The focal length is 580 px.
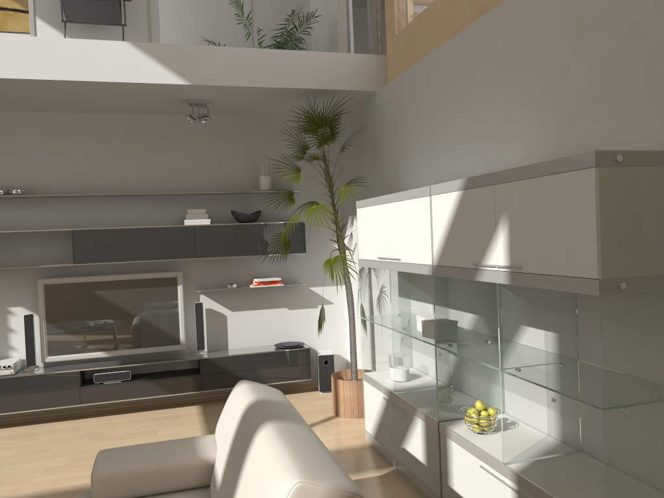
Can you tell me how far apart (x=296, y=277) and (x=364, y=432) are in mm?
1847

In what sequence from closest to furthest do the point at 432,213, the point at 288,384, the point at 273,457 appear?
the point at 273,457 < the point at 432,213 < the point at 288,384

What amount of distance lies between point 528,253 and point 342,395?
9.44 feet

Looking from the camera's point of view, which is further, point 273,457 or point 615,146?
point 615,146

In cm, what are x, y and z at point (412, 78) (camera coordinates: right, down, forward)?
(58, -122, 410)

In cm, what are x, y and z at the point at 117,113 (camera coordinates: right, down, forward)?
(-195, -123, 523)

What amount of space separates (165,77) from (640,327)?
3.64 m

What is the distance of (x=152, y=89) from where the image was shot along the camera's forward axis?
4459 millimetres

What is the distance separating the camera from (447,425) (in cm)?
300

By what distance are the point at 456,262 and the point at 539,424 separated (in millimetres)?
809

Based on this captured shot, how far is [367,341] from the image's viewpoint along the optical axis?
4223mm

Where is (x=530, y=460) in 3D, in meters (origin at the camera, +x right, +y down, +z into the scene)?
(0.87, 0.92, 2.51)

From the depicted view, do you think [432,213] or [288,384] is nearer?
[432,213]

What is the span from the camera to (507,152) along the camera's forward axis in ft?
9.94

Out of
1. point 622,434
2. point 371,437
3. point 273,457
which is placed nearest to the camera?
point 273,457

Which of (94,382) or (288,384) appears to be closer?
(94,382)

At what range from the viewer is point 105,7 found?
4759mm

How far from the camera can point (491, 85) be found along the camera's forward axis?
315cm

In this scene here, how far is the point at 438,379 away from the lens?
3.05 meters

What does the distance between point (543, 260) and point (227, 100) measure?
137 inches

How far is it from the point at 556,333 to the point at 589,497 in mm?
680

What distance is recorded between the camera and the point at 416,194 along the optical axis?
319cm

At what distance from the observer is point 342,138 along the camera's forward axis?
5.73 m
